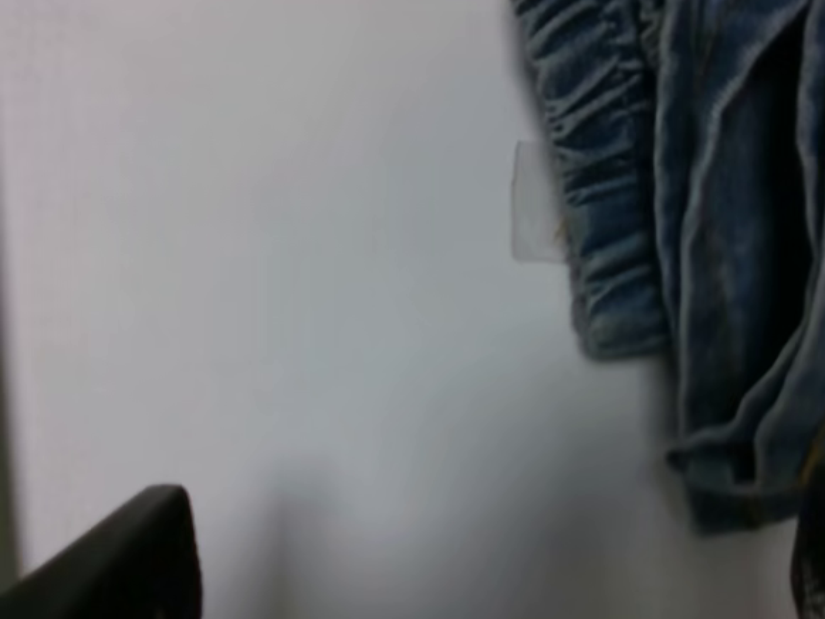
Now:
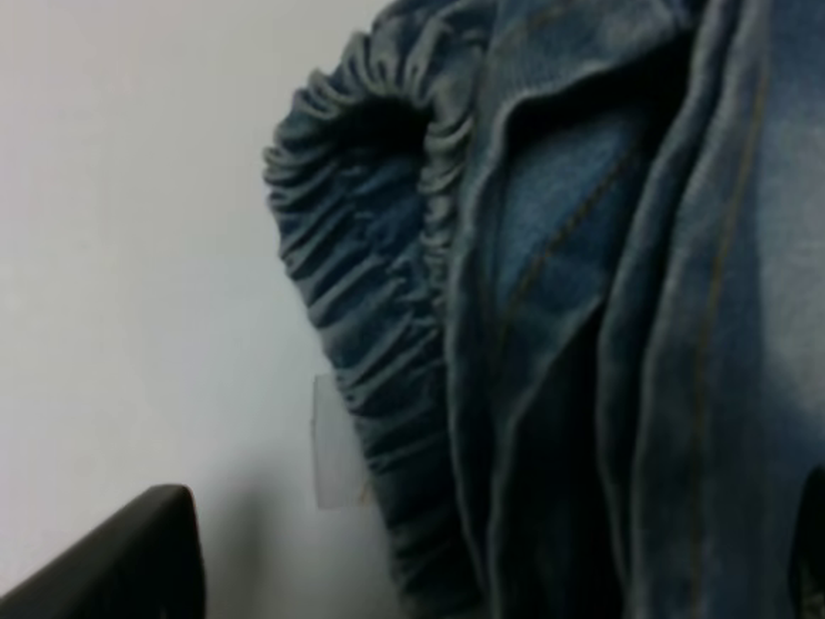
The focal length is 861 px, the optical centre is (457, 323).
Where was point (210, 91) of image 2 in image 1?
out of view
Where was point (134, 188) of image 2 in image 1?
out of view
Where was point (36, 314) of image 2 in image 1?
[299, 44]
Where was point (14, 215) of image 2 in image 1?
out of view
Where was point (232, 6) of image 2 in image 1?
out of view
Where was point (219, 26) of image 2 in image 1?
out of view
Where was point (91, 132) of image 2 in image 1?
out of view
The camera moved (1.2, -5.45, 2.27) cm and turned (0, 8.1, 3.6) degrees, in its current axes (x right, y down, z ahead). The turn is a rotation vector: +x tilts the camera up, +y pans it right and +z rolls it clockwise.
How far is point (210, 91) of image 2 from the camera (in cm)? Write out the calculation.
In image 1: out of view, so can't triangulate
Depth ≈ 17.2 cm
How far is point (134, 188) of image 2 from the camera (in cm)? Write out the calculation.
In image 1: out of view, so can't triangulate
Depth ≈ 16.4 cm
